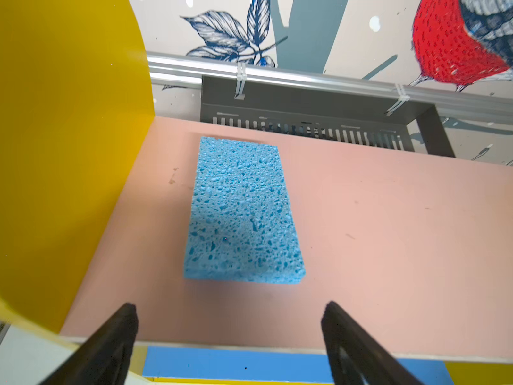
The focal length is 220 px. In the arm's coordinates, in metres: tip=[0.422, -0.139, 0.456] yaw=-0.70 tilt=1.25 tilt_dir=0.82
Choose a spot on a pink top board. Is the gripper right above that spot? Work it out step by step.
Pink top board: pixel (388, 217)
Where the gripper would land: (218, 332)
Offset right in the image ≈ 0.152 m
Offset up in the image ≈ 0.089 m
Image right, in the arm's axes = (cos(yaw), sin(yaw)) = (cos(-0.70), sin(-0.70)) = (0.765, -0.644)
Image up, in the arm's axes = (-sin(yaw), cos(yaw)) = (0.644, 0.765)
Move = offset right × image right + offset up × image up = 0.152 × (0.765, -0.644) + 0.089 × (0.644, 0.765) = (0.174, -0.030) m
Goal = tip + move = (0.422, -0.139) + (0.174, -0.030) = (0.596, -0.169) m
Length of the move = √(0.174² + (-0.030)²) = 0.177 m
Lined up (within 0.02 m)? 0.177 ≥ 0.02, so no
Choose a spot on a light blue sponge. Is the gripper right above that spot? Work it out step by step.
Light blue sponge: pixel (242, 214)
Where the gripper would land: (218, 332)
Offset right in the image ≈ 0.013 m
Offset up in the image ≈ 0.065 m
Image right, in the arm's axes = (cos(yaw), sin(yaw)) = (cos(-0.70), sin(-0.70)) = (0.765, -0.644)
Image up, in the arm's axes = (-sin(yaw), cos(yaw)) = (0.644, 0.765)
Move = offset right × image right + offset up × image up = 0.013 × (0.765, -0.644) + 0.065 × (0.644, 0.765) = (0.052, 0.041) m
Goal = tip + move = (0.422, -0.139) + (0.052, 0.041) = (0.474, -0.098) m
Length of the move = √(0.052² + 0.041²) = 0.066 m
Lined up (within 0.02 m)? 0.066 ≥ 0.02, so no
